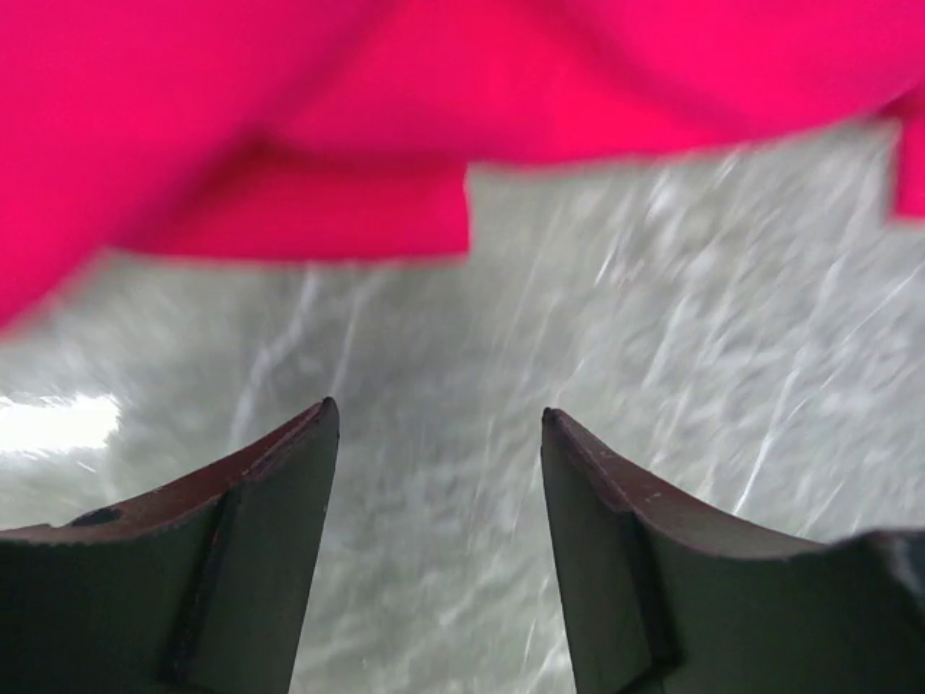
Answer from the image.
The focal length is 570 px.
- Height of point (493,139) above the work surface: 2.4 centimeters
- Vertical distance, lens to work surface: 21.4 centimeters
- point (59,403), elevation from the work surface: 0.0 centimeters
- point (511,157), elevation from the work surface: 1.7 centimeters
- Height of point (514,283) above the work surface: 0.0 centimeters
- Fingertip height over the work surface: 8.1 centimeters
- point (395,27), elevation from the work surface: 3.4 centimeters
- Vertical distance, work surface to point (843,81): 4.0 centimeters
